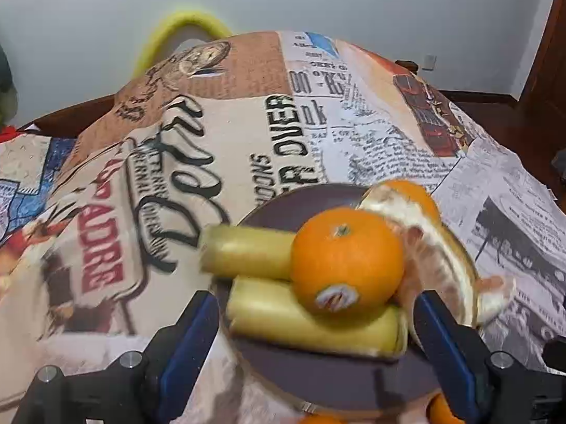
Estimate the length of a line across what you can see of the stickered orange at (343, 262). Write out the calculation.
Physical span ≈ 6.0 cm
Edge pixels: (290, 262), (405, 262)
Apparent span = 405 - 290 = 115 px
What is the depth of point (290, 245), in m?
0.201
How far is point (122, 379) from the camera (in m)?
0.062
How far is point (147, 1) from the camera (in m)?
0.928
